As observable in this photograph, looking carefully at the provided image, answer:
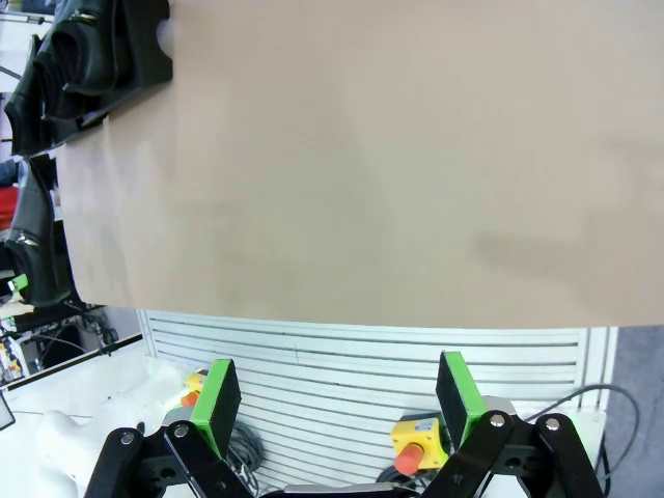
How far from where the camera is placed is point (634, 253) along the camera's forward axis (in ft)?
0.916

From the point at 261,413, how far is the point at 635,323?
2.347 ft

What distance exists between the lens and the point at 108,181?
25.33 inches

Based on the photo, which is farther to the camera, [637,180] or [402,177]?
[402,177]

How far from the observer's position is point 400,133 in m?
0.370

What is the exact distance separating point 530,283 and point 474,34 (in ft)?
0.831

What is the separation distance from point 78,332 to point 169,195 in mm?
3238

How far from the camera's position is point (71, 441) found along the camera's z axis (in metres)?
0.577

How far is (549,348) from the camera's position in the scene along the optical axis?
0.459 m

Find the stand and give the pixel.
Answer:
[93, 61]

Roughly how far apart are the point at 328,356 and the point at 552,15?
0.596m

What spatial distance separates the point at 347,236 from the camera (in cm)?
42.4

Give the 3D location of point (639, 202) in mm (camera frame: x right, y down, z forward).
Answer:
(286, -51, 268)

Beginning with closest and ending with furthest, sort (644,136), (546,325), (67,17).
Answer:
(644,136)
(546,325)
(67,17)

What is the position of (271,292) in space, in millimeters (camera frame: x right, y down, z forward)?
(-83, 46, 493)

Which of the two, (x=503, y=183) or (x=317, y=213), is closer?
(x=503, y=183)

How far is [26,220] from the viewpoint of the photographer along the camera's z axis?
1.577 feet

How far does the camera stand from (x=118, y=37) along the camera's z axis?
0.418 m
